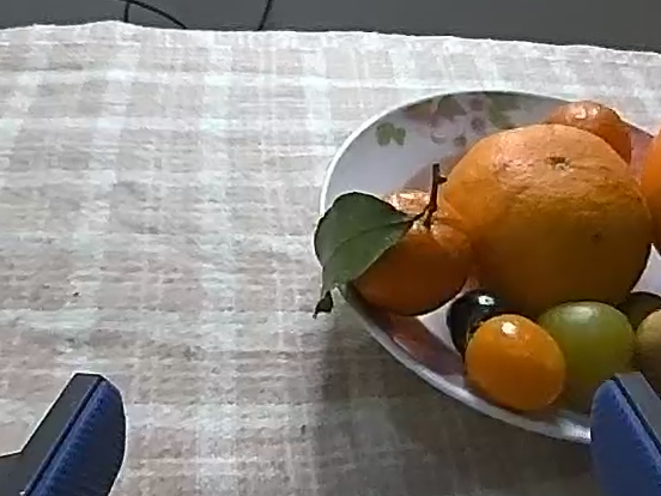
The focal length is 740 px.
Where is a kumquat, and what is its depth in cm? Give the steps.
Pixel: (515, 362)
Opposite edges: (489, 399), (546, 332)
Size in pixels = sqrt((546 - 489)**2 + (399 - 332)**2) = 88 px
Real size ~ 2.4 cm
Depth = focal length * real size / size in pixels = 740 * 2.4 / 88 = 20.2 cm
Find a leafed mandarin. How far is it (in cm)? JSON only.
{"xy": [414, 261], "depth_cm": 20.8}
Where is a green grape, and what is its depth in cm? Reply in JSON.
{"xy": [586, 336], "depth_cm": 20.3}
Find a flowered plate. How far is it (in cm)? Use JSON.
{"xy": [373, 138], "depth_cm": 28.7}
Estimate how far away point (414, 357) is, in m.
0.207
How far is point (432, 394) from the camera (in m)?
0.233
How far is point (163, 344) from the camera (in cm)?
23.7
